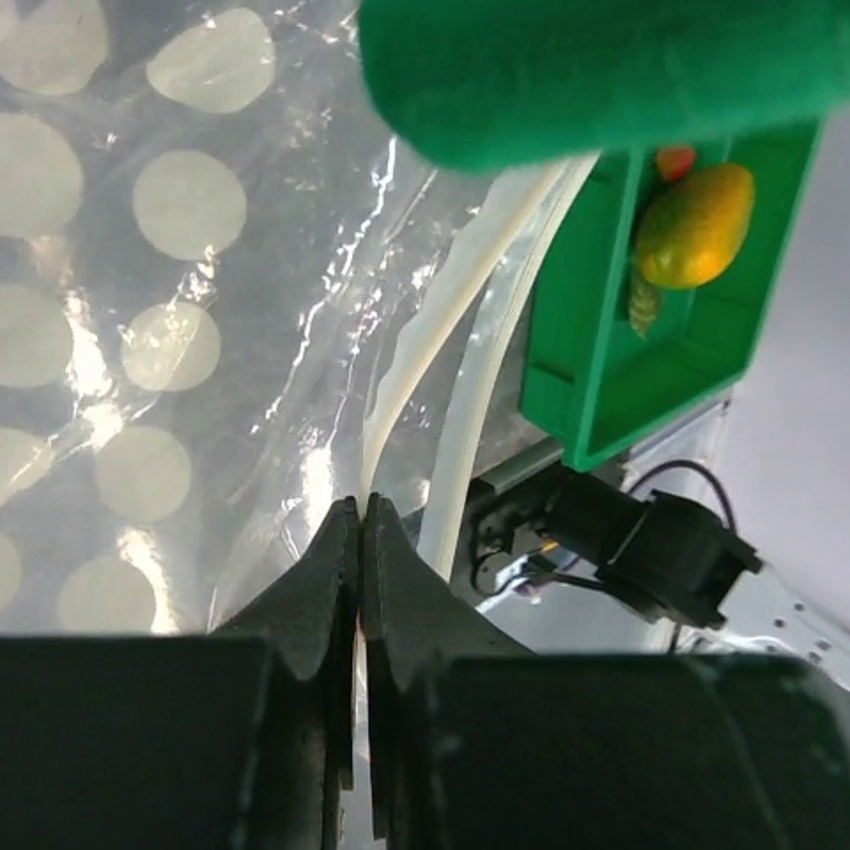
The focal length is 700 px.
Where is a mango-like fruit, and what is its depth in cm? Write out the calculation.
Position in the image: (696, 225)
Edge pixels: (645, 280), (751, 174)
Span in the image = √((751 − 645)² + (280 − 174)²) = 150 px
Actual span ≈ 10.3 cm
Depth = focal length × actual span ÷ span in the image = 700 × 10.3 ÷ 150 = 48.1 cm
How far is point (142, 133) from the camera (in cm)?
25.8
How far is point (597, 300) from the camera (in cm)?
40.3
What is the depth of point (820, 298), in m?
0.644
